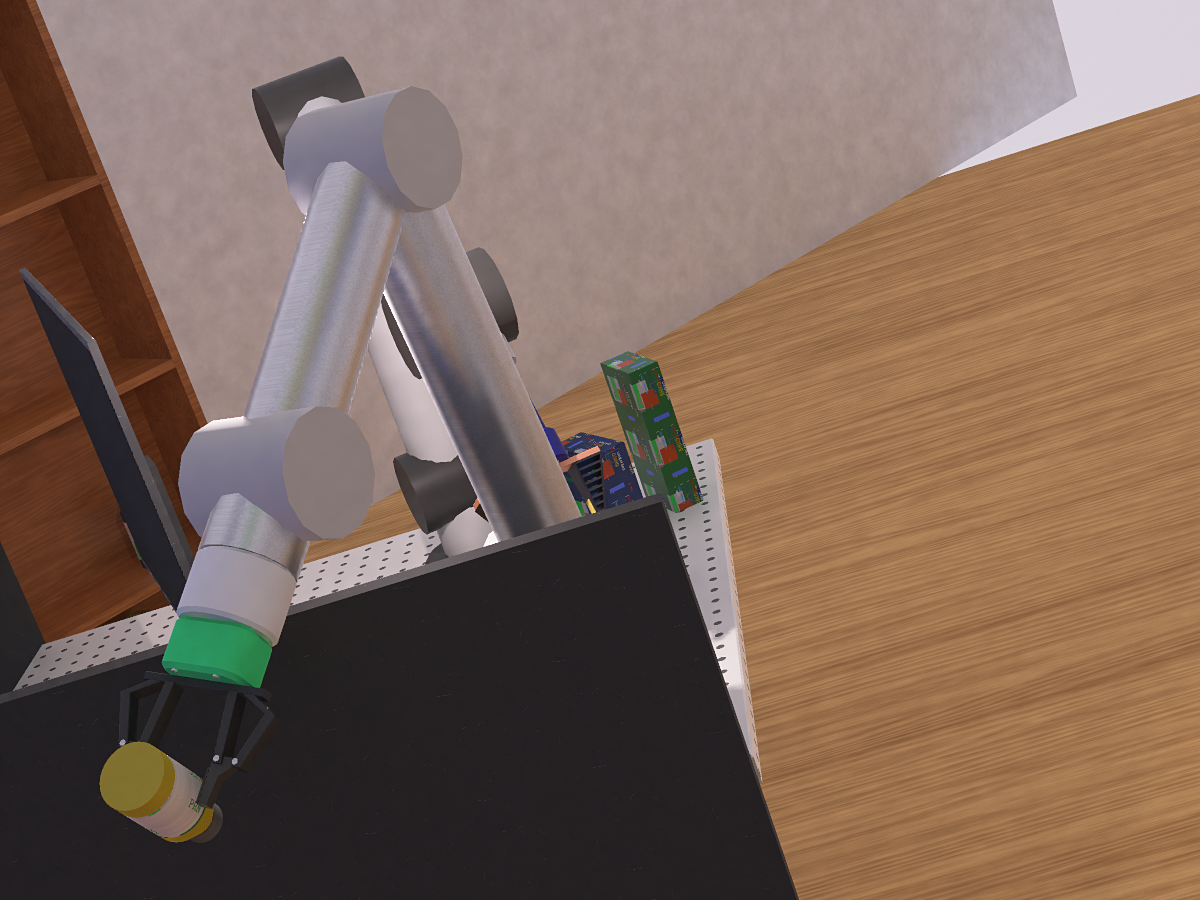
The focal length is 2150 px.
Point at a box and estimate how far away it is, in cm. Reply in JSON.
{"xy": [652, 430], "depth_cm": 239.4}
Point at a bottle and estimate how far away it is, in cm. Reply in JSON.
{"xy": [158, 794], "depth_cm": 142.7}
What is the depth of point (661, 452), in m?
2.403
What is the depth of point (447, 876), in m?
1.681
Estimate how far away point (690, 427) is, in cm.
507.8
